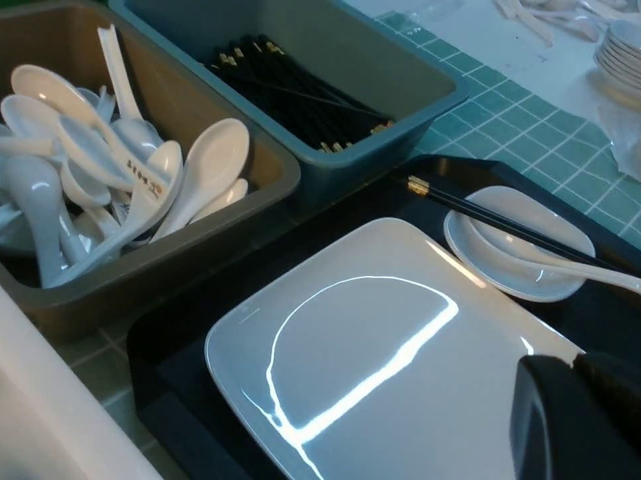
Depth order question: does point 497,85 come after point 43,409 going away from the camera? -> yes
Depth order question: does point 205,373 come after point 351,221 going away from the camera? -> no
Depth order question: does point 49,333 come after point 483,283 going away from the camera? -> no
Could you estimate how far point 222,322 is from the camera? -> around 42.8 centimetres
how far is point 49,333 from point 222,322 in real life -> around 11.1 centimetres
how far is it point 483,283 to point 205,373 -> around 24.2 centimetres
